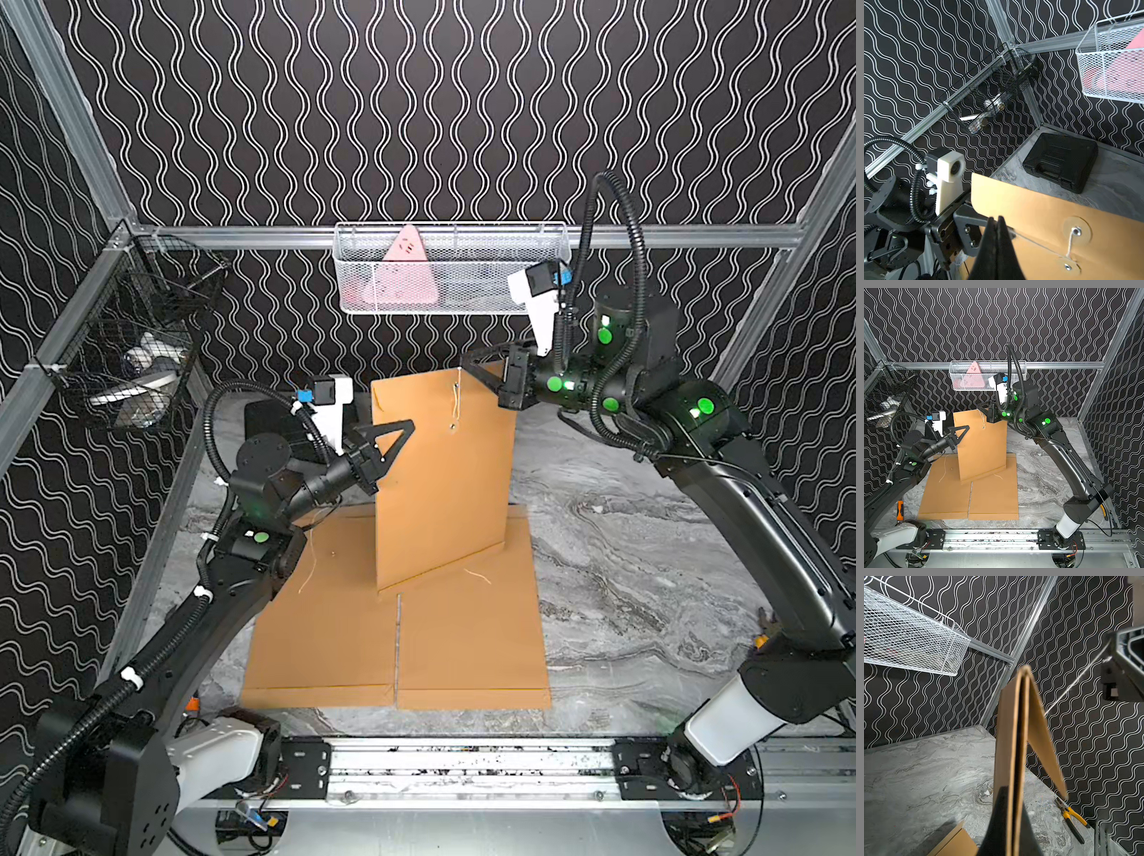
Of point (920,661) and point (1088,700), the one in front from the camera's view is point (920,661).
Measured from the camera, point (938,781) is 517 millimetres away.
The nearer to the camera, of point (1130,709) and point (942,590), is point (942,590).
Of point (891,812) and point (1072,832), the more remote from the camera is point (1072,832).
